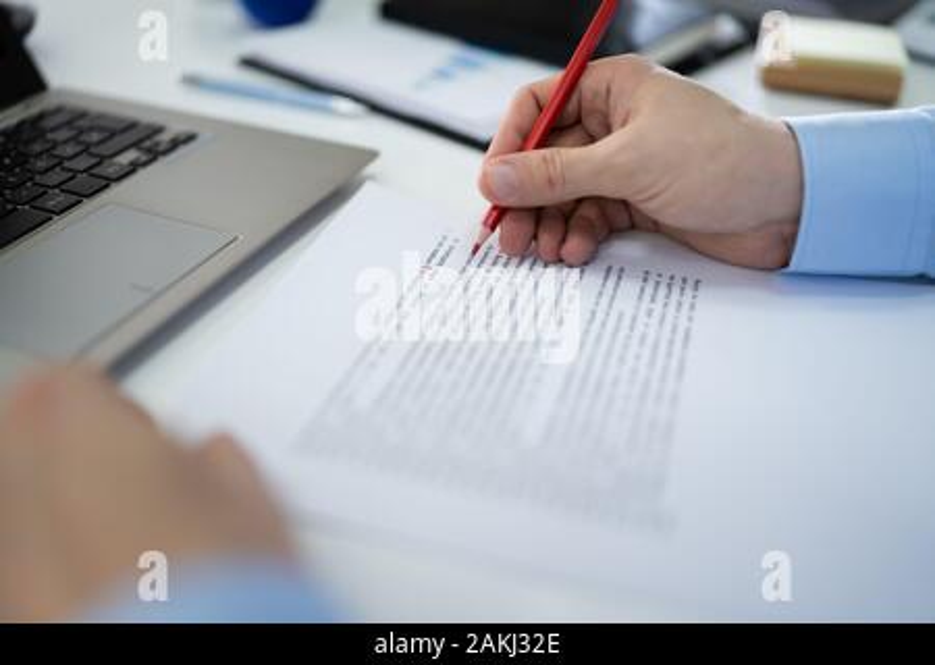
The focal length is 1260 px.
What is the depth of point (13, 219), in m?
0.624
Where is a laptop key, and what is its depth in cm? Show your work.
Location: (125, 140)
Opposite edges: (94, 154), (163, 127)
Size in the image = sqrt((163 - 94)^2 + (154 - 127)^2) = 74 px
Physical size: about 4.0 cm
Distance = focal length * physical size / size in the image = 1260 * 4.0 / 74 = 68.1 cm
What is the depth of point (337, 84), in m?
0.802
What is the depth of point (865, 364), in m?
0.584
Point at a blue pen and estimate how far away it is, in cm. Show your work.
Location: (279, 96)
Opposite edges: (183, 80), (368, 111)
Size in the image = sqrt((368 - 183)^2 + (111 - 80)^2) = 188 px
Physical size: about 11.7 cm
Distance = focal length * physical size / size in the image = 1260 * 11.7 / 188 = 78.4 cm
